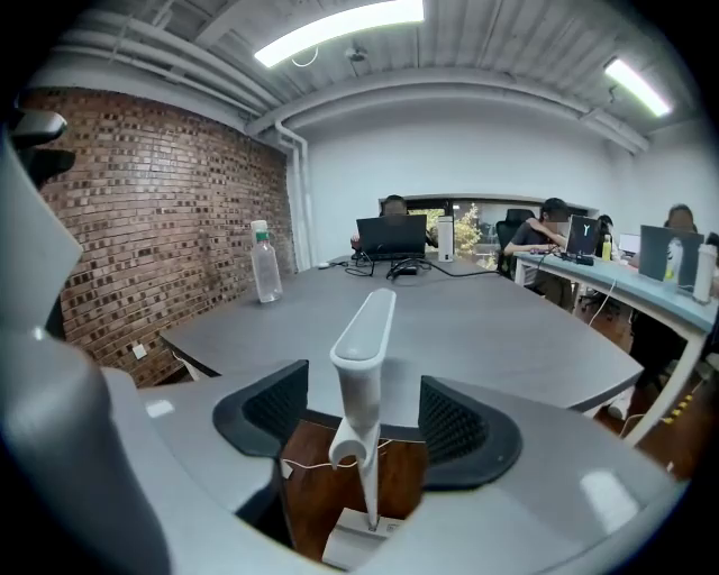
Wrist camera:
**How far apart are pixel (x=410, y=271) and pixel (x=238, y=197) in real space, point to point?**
Roughly 1.96 m in a straight line.

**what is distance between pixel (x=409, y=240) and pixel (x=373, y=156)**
Around 1.70 m, point to point.

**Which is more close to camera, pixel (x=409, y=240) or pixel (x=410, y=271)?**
Pixel (x=410, y=271), by the look of it.

